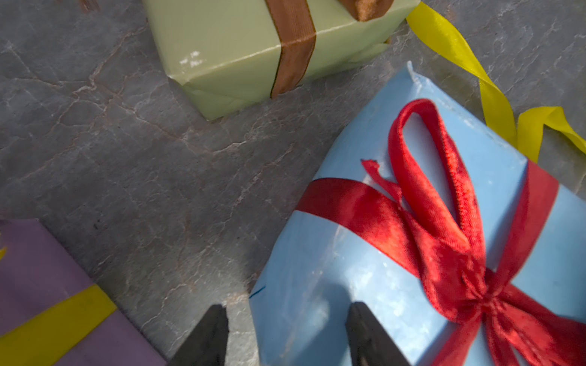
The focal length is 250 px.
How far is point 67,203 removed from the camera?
150 millimetres

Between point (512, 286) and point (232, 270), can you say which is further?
point (232, 270)

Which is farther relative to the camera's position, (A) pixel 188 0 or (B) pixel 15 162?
(B) pixel 15 162

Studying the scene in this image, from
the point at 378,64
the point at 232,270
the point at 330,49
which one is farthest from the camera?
the point at 378,64

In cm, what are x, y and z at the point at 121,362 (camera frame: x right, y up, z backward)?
(-8.4, -8.3, -12.2)

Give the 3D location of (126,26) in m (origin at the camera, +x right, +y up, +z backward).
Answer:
(-0.113, 0.099, -0.163)

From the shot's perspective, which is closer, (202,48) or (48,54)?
(202,48)

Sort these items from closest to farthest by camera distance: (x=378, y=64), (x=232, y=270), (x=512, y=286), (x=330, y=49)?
1. (x=512, y=286)
2. (x=330, y=49)
3. (x=232, y=270)
4. (x=378, y=64)

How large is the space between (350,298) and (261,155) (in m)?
0.11

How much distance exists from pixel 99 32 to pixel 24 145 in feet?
0.27

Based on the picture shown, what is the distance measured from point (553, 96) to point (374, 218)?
0.25m

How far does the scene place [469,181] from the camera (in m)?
0.10

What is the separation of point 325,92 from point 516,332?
15.6 cm

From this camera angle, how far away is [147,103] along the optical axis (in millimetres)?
162

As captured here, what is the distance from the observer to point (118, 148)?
15.7 centimetres

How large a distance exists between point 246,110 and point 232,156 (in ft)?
0.11

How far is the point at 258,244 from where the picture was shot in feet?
0.56

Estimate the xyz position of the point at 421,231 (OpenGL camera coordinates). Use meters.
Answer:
(0.046, -0.016, -0.093)

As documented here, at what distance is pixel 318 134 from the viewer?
0.599 feet

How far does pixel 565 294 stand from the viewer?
0.360ft

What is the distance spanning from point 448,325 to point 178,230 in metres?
0.15

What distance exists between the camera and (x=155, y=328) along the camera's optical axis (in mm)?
155

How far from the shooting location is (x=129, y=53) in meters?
0.16
